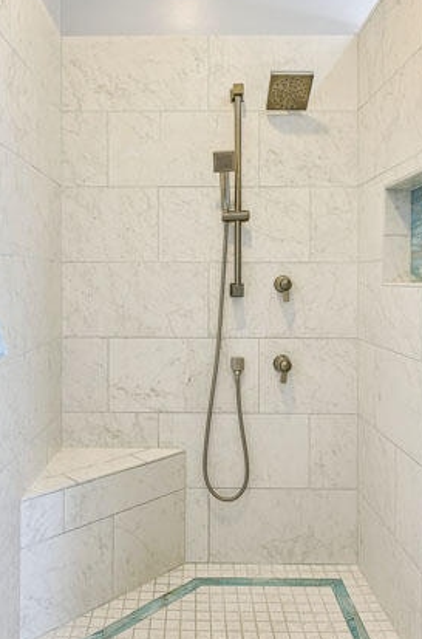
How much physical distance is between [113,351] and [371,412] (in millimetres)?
1032

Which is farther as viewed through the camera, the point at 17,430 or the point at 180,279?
the point at 180,279

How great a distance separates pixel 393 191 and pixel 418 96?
403 mm

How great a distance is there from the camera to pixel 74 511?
7.21ft

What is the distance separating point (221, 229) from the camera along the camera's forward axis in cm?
257

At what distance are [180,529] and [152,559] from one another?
0.60ft

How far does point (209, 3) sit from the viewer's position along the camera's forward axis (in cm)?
254

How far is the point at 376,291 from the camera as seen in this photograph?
7.81ft

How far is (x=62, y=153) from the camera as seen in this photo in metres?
2.52

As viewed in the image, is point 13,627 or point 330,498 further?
point 330,498

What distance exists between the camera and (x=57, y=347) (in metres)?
2.54

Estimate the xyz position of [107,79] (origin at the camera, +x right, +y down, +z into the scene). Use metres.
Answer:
(-0.42, -0.97, 2.51)

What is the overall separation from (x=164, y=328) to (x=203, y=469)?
58 centimetres

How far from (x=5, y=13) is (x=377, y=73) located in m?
1.31

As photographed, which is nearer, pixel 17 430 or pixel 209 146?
pixel 17 430

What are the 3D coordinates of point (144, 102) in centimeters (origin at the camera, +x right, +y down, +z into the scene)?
(-27, -88, 252)

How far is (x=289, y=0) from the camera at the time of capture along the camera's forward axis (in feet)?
8.40

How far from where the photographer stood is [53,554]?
7.02ft

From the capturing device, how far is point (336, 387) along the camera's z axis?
265 cm

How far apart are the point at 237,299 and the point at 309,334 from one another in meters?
0.33

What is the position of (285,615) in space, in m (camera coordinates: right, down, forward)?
(0.25, 1.01, 2.31)
